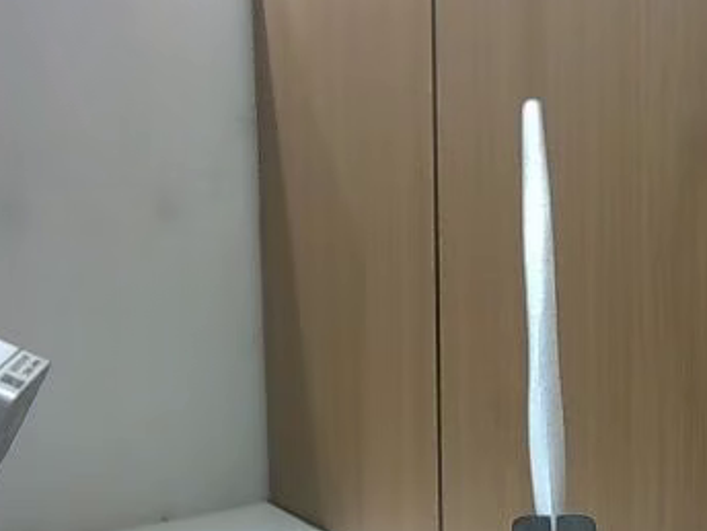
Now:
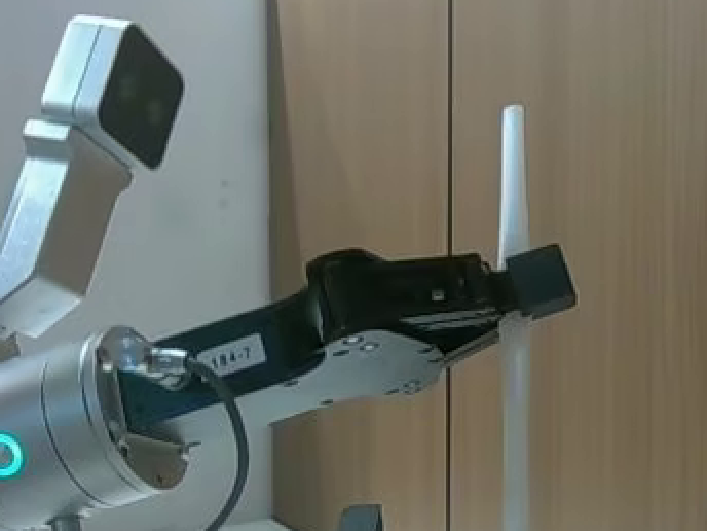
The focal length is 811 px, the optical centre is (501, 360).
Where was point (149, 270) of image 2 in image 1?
[143, 261]
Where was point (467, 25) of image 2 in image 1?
[450, 19]
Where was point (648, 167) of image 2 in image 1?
[624, 156]
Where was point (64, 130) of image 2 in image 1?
moved
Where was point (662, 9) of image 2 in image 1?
[635, 4]
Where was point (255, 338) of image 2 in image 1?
moved
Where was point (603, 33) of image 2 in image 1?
[579, 28]
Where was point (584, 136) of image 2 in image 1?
[563, 127]
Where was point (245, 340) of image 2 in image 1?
moved
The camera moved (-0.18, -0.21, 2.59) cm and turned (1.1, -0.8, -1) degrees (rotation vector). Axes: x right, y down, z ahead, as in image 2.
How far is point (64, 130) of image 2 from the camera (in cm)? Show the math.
In image 1: it moved, so can't triangulate
Depth ~ 28.0 cm
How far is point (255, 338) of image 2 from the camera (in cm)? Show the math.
In image 1: it moved, so can't triangulate
Depth ~ 25.1 cm
